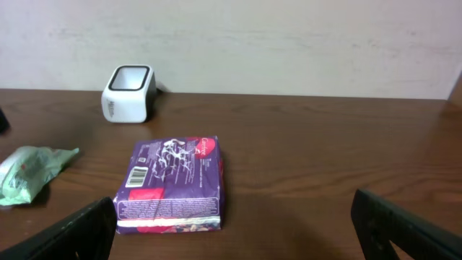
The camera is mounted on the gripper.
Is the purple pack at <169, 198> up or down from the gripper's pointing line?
down
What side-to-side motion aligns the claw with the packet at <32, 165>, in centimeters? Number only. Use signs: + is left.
26.3
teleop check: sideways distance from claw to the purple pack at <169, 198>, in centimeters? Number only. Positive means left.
6.3
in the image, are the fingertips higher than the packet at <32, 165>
no
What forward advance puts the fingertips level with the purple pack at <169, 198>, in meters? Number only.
0.119
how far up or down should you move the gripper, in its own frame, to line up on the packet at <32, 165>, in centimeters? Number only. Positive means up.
-10.2
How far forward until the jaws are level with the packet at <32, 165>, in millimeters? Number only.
188
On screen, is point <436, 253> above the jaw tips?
no
